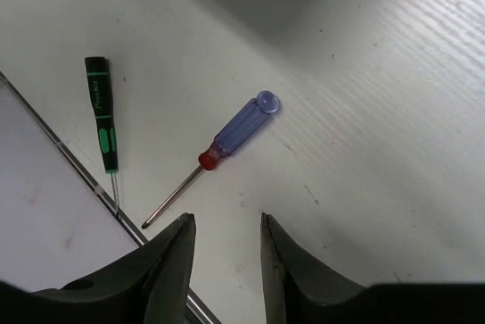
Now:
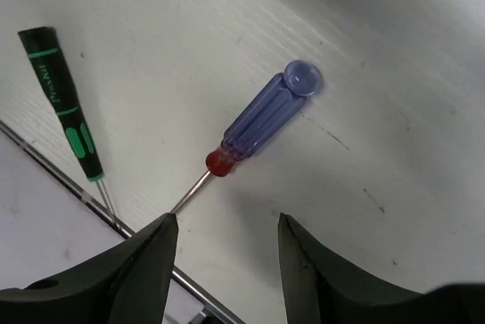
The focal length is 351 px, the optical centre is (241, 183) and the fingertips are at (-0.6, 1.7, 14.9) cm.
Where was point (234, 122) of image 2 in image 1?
[223, 129]
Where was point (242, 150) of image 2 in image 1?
[225, 149]
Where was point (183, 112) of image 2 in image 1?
[188, 123]
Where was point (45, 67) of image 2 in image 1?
[97, 83]
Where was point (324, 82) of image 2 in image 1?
[282, 108]
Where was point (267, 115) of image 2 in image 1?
[244, 125]
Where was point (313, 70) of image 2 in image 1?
[275, 98]
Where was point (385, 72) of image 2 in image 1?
[319, 104]
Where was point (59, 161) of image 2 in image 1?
[84, 158]
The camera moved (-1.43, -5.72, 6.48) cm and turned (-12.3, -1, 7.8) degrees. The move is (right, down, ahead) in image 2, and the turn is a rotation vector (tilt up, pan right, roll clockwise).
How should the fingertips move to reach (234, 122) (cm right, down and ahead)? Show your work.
Match in image 1: (223, 129)
Lens distortion: small
Corrected for the turn = (223, 129) rotated by (12.3, 1, -7.8) degrees = (215, 51)
Parallax in y = 51 - 122 = -71 px
Pixels from centre = 51 - 183 = -132 px
Depth = (focal length * move down - pixels from centre * move ahead) / parallax = (351 * (-5.72) - (-132) * 6.48) / (-71) = (-2007.72 - (-855.36)) / (-71) = -1152.36 / (-71) = 16.2 cm
Right of the camera = (x - centre x) * depth / focal length = (234 - 241) * 16.2 / 351 = -0.3 cm
Down from the camera = (y - centre y) * depth / focal length = (122 - 183) * 16.2 / 351 = -2.8 cm
From the fingertips = (right, down, depth) - fingertips = (-0.3, -2.8, 16.2) - (-0.6, 1.7, 14.9) = (0.3, -4.5, 1.3) cm
Is that point where the fingertips would close? no
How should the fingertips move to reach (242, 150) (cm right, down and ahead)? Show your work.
Match in image 1: (225, 149)
Lens distortion: small
Corrected for the turn = (225, 149) rotated by (12.3, 1, -7.8) degrees = (221, 73)
Parallax in y = 73 - 150 = -77 px
Pixels from centre = 73 - 183 = -110 px
Depth = (focal length * move down - pixels from centre * move ahead) / parallax = (351 * (-5.72) - (-110) * 6.48) / (-77) = (-2007.72 - (-712.8)) / (-77) = -1294.92 / (-77) = 16.8 cm
Right of the camera = (x - centre x) * depth / focal length = (242 - 241) * 16.8 / 351 = 0.0 cm
Down from the camera = (y - centre y) * depth / focal length = (150 - 183) * 16.8 / 351 = -1.6 cm
From the fingertips = (right, down, depth) - fingertips = (0.0, -1.6, 16.8) - (-0.6, 1.7, 14.9) = (0.6, -3.3, 1.9) cm
Is that point where the fingertips would close? no
